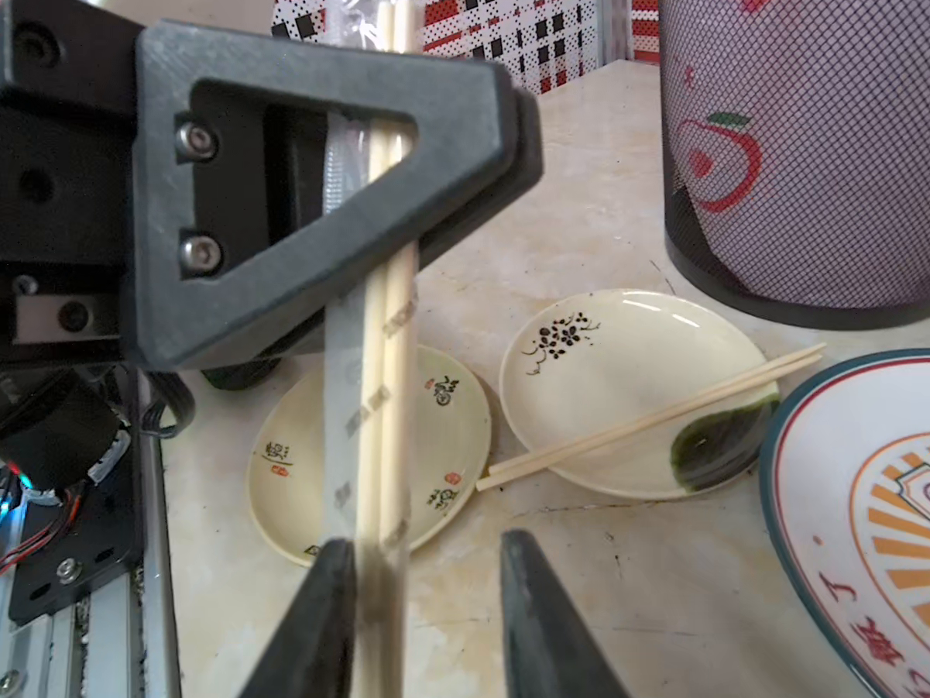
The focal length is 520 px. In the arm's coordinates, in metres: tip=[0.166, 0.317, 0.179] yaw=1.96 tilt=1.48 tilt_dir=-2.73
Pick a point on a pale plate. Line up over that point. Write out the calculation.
Pale plate: pixel (285, 472)
Spot straight below the gripper: (424, 580)
Gap right in the image ≈ -0.121 m
Gap up in the image ≈ 0.163 m
Image right, in the arm's axes = (cos(yaw), sin(yaw)) = (cos(1.96), sin(1.96)) = (-0.379, 0.925)
Image up, in the arm's axes = (-sin(yaw), cos(yaw)) = (-0.925, -0.379)
Move = gap right × image right + gap up × image up = -0.121 × (-0.379, 0.925) + 0.163 × (-0.925, -0.379) = (-0.105, -0.174) m
Target = tip + move = (0.166, 0.317) + (-0.105, -0.174) = (0.061, 0.143) m
Length of the move = √((-0.105)² + (-0.174)²) = 0.203 m
Already lined up (within 0.02 m)? 0.203 ≥ 0.02, so no
